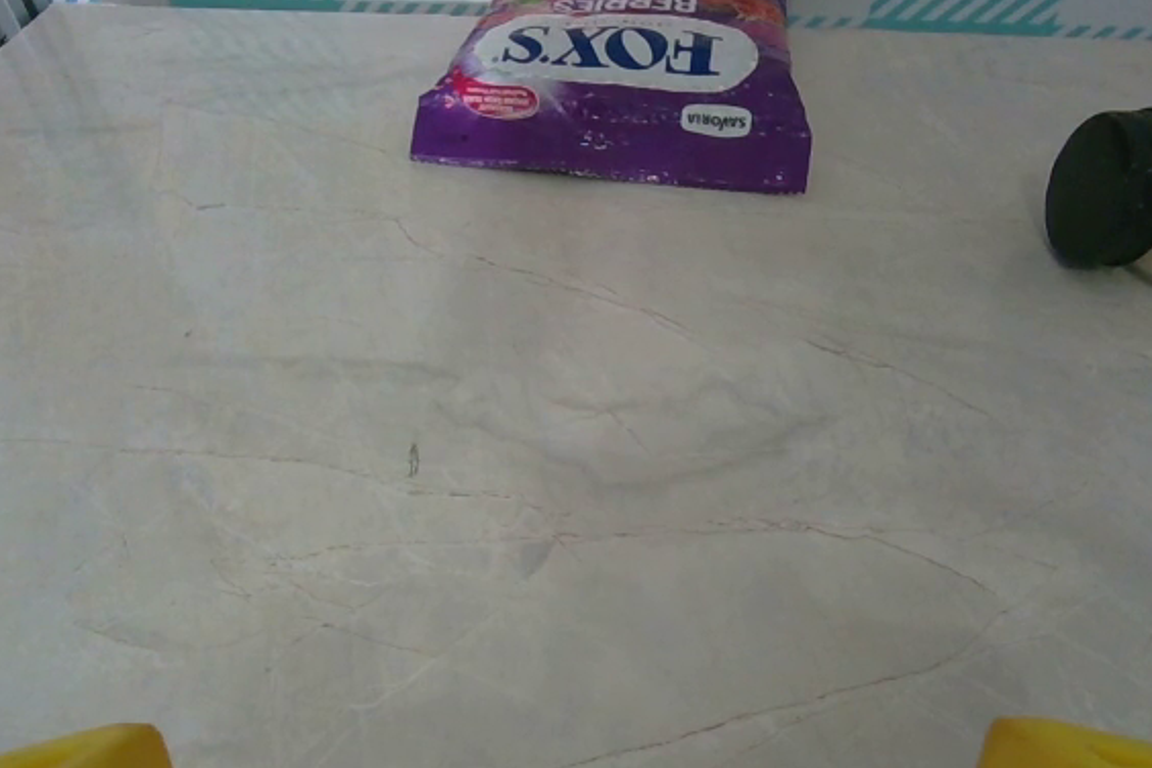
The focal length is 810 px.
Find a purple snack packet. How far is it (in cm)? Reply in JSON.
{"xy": [638, 78], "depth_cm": 27.5}
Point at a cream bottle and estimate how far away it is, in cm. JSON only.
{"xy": [1140, 176], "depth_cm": 22.0}
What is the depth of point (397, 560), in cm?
18.0
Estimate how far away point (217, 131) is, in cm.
30.4
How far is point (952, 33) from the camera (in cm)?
39.0
